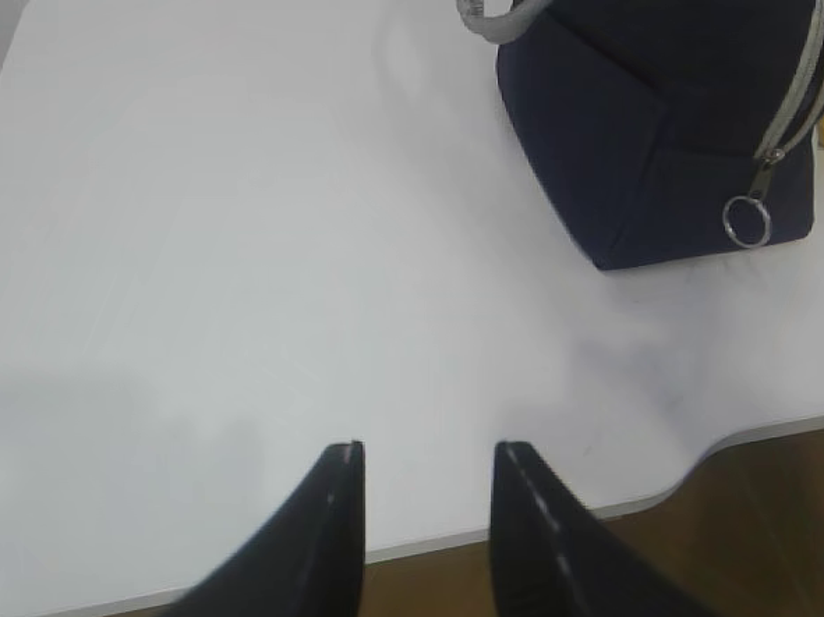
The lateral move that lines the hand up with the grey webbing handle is 38 mm right.
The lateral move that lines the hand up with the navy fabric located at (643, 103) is 98 mm right.
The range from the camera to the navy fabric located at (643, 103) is 310 mm.
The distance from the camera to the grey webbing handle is 343 mm.
